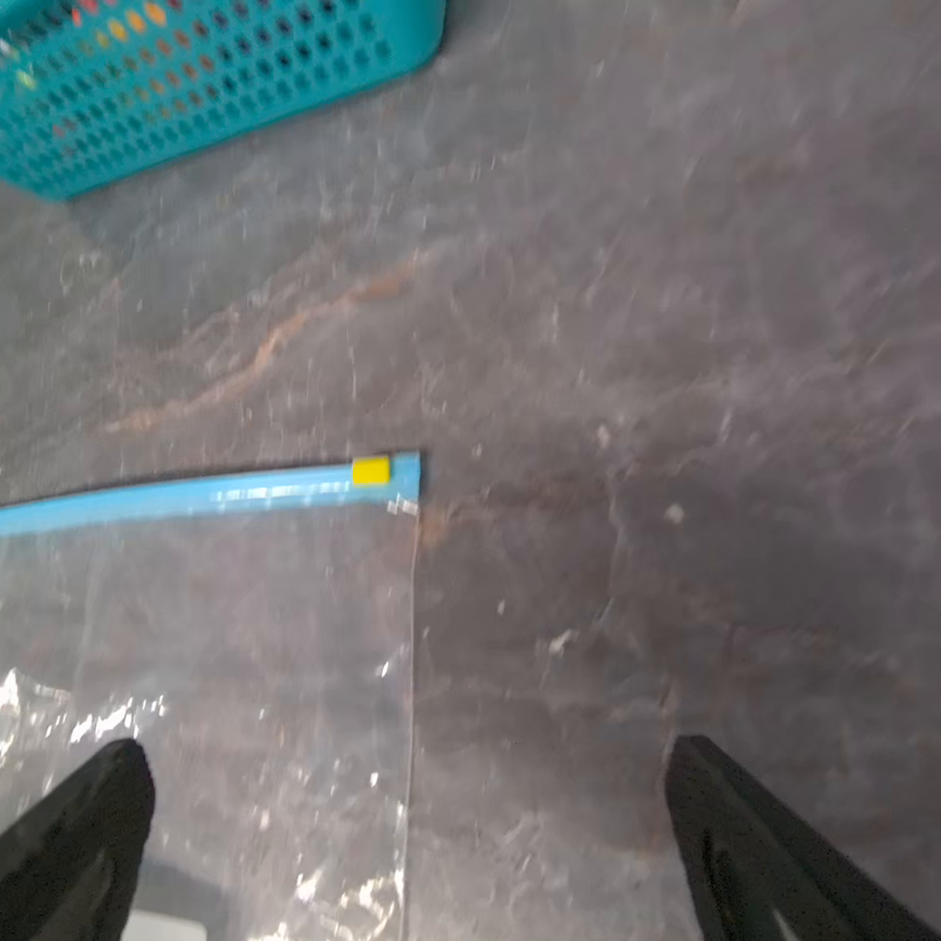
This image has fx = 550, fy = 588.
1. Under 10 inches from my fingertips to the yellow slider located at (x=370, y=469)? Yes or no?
yes
